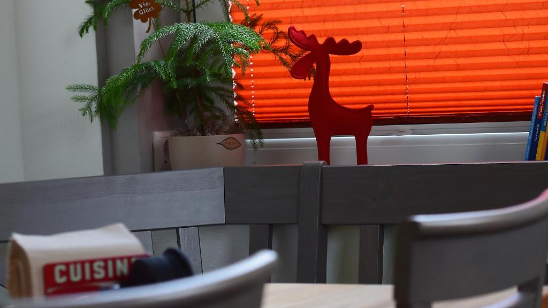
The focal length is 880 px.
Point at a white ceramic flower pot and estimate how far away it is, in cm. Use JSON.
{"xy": [206, 151], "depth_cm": 208.8}
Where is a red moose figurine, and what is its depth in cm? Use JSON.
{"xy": [322, 99], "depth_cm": 204.2}
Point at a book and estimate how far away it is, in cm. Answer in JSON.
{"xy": [531, 128], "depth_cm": 199.7}
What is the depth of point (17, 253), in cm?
109.8
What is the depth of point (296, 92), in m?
2.331
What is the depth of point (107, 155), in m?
2.141
